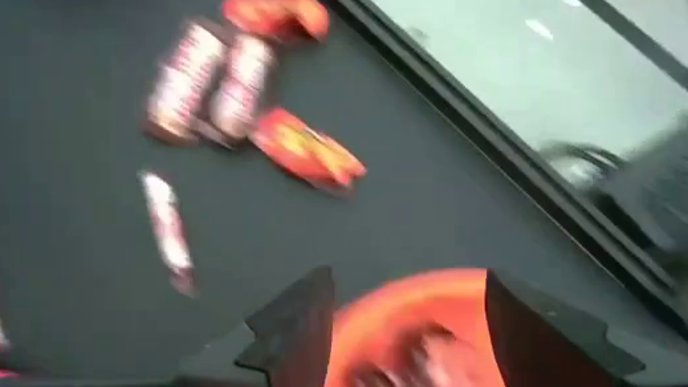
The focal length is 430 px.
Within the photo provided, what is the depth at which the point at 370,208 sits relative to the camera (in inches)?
12.22

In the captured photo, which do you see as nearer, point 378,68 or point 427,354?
point 427,354

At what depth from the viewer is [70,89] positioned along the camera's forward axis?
336mm

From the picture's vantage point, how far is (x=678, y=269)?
285 millimetres

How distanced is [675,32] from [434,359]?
168.9cm

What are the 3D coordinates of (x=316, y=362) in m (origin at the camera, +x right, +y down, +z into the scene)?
(-0.006, 0.035, 0.088)

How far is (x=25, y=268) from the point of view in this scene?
296 millimetres

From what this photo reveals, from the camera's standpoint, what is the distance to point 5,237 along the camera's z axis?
302mm

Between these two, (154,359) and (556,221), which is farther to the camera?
(556,221)

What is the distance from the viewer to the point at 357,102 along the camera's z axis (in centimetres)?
33.6

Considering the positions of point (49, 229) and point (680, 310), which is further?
point (49, 229)

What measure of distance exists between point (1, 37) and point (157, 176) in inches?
6.80

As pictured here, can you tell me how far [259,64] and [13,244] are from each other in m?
0.206

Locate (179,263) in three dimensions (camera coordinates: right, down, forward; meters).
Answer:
(-0.107, 0.046, 0.289)

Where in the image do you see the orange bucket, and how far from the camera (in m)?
(408,324), 0.259 m

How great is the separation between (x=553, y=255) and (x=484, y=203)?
0.062m

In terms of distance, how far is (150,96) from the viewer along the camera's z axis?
0.335m

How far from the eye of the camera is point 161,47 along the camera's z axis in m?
0.348
